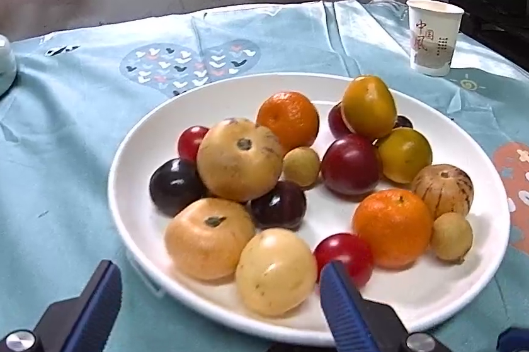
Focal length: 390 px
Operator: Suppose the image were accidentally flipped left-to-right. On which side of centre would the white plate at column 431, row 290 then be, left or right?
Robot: Left
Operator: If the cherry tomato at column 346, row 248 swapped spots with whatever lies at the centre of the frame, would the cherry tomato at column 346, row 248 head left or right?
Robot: Left
